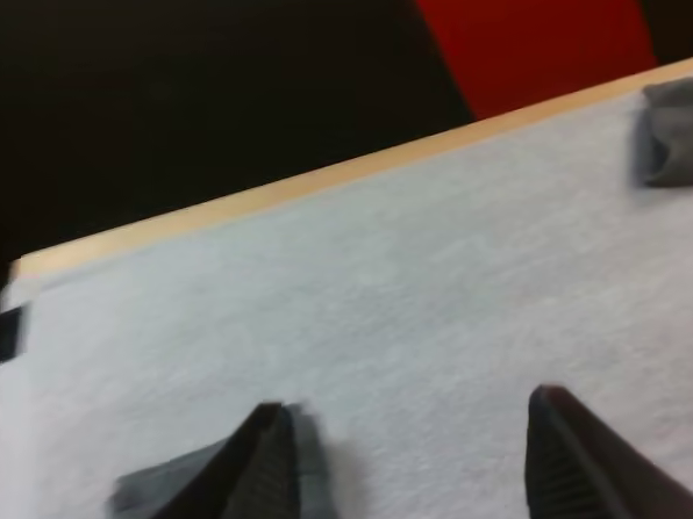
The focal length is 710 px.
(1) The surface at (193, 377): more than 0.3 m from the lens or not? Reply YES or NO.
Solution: YES
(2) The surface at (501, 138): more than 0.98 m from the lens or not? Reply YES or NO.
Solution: NO
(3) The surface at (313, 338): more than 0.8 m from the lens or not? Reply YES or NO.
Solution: NO
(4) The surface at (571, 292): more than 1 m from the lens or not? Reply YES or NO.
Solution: NO
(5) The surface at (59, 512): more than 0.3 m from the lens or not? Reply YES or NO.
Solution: YES
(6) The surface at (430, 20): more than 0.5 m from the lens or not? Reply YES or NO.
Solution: YES
